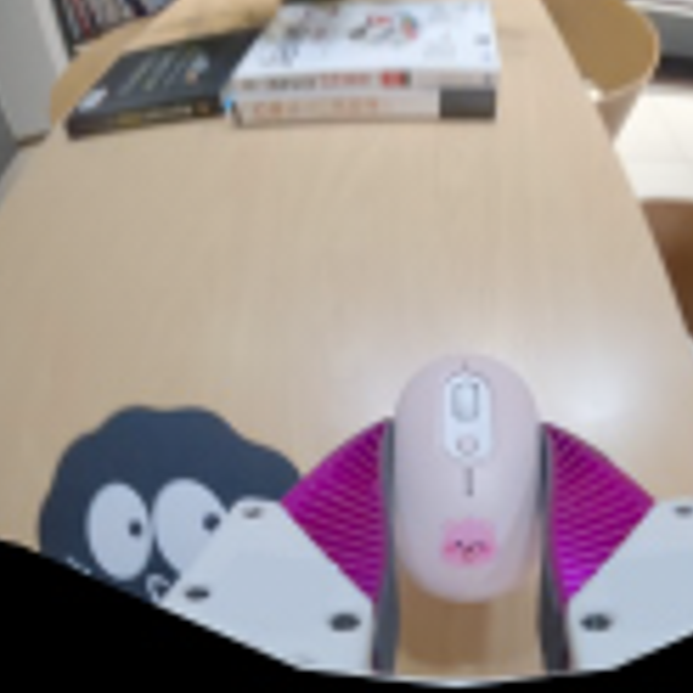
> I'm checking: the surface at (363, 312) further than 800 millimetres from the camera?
No
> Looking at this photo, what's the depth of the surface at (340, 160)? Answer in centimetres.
41.8 centimetres
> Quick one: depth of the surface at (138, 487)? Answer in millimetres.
286 millimetres
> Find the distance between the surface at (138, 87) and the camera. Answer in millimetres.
514 millimetres
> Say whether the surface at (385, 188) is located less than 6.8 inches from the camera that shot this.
No
